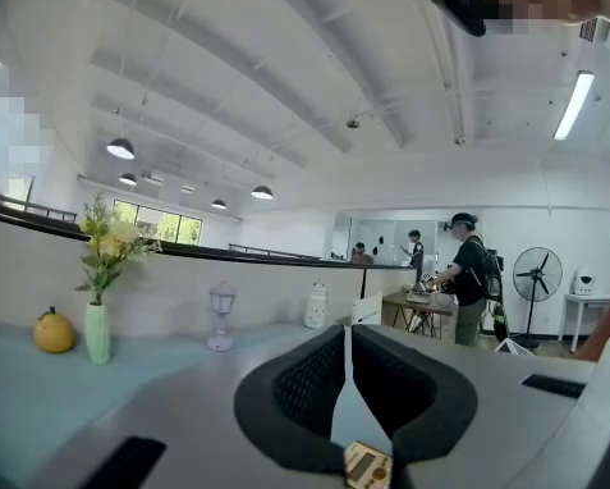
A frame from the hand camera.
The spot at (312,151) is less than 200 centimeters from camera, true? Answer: no
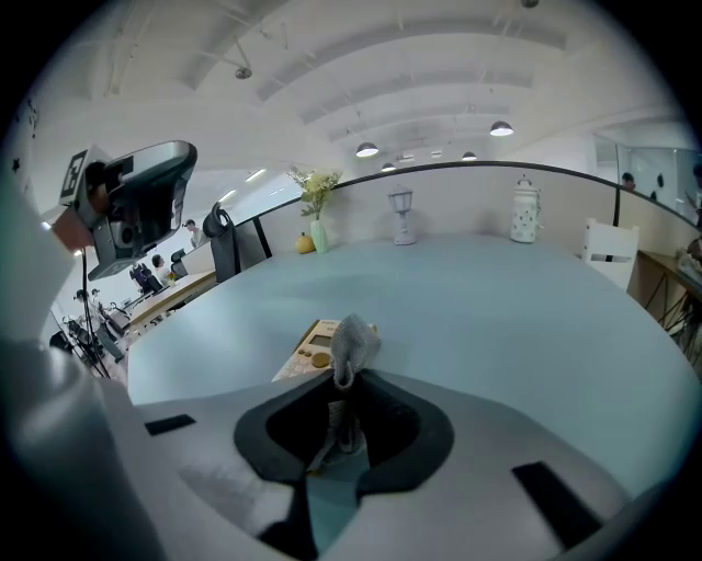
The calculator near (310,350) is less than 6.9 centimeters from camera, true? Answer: no
